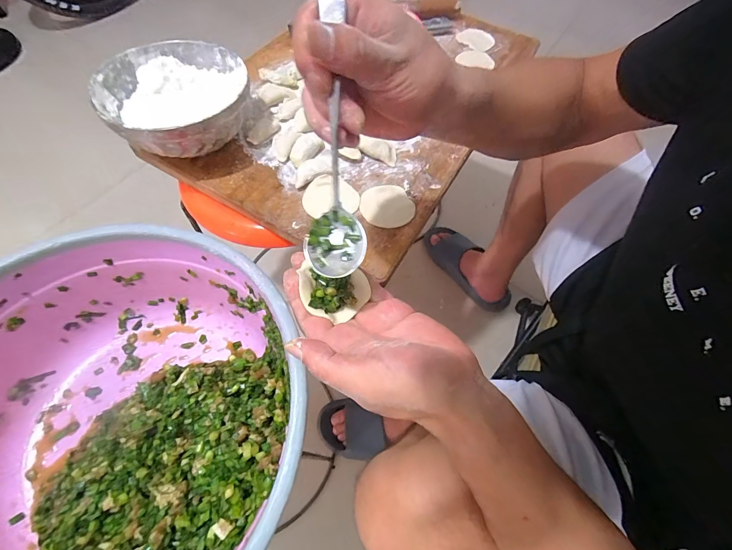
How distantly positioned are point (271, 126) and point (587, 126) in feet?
1.244

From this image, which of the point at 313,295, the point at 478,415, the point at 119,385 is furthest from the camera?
the point at 119,385

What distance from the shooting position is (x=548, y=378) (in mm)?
455

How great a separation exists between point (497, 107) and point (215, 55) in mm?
372

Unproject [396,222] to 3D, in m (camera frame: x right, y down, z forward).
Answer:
(0.036, -0.063, 0.397)

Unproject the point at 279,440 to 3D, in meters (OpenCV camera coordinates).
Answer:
(-0.062, 0.119, 0.243)

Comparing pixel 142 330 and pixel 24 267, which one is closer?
pixel 24 267

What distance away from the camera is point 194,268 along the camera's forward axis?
1.014ft

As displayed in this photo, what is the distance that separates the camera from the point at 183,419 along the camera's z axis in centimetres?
26.9

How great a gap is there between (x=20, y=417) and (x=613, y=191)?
732mm

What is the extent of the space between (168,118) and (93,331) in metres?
0.264

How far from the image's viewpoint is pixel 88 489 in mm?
256

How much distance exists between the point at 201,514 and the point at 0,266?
0.242m

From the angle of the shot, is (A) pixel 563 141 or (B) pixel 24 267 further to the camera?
(A) pixel 563 141

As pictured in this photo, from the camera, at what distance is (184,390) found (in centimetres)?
28.5

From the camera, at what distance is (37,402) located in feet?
1.014

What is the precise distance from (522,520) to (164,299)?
35.8 cm

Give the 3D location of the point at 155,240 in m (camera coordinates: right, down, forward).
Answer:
(-0.181, -0.030, 0.289)

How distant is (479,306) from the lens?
86.5cm

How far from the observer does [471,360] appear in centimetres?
23.3

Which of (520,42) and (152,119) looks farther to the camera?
(520,42)

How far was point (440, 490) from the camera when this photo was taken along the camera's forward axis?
25.9cm

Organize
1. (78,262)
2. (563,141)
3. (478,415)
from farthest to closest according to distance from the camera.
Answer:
(563,141), (78,262), (478,415)
